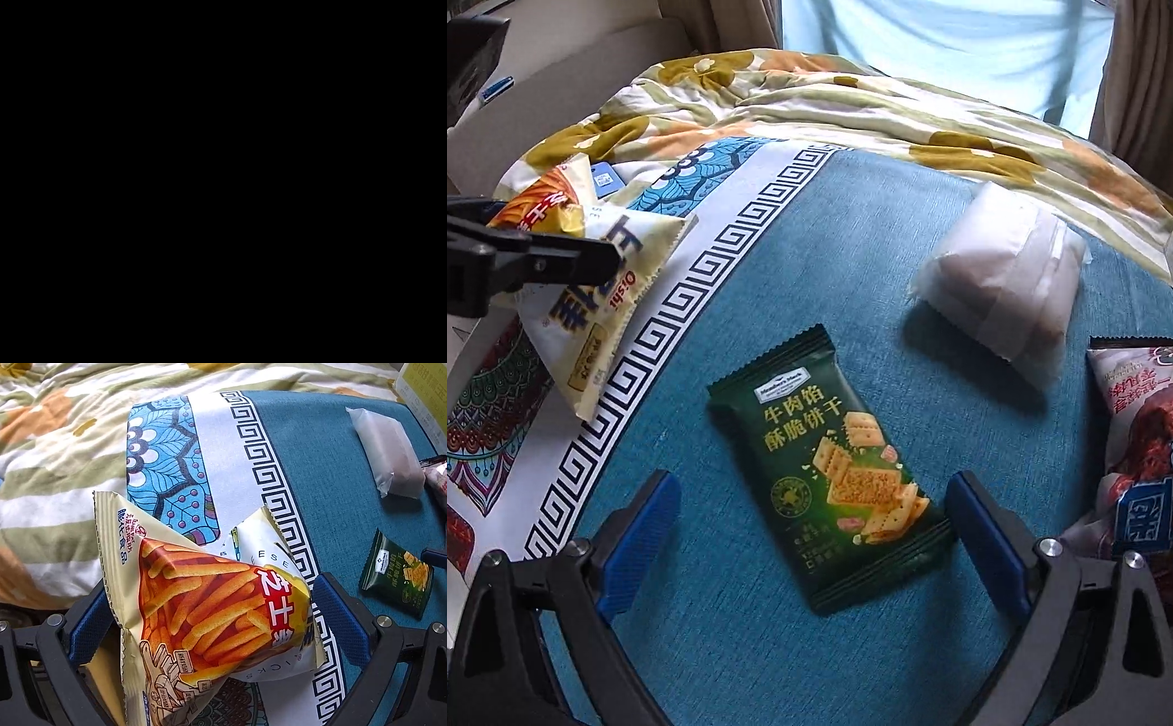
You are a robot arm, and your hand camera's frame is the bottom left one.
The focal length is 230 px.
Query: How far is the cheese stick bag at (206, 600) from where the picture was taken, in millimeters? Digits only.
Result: 78
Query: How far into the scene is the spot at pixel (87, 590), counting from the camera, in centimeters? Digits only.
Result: 37.1
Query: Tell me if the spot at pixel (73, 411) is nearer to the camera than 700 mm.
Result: yep
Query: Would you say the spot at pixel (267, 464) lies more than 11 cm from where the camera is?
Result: yep
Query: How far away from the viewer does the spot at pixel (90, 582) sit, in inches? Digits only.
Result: 14.4
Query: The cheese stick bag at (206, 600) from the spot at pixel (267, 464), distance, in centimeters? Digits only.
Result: 13.4
